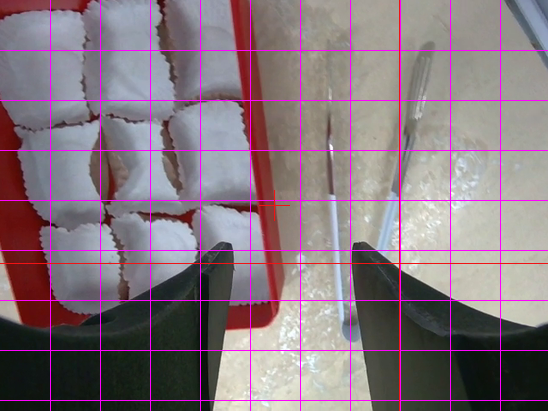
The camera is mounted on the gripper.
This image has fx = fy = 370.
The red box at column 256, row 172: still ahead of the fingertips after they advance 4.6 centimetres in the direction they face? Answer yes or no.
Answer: Yes
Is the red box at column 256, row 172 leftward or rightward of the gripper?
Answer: Left
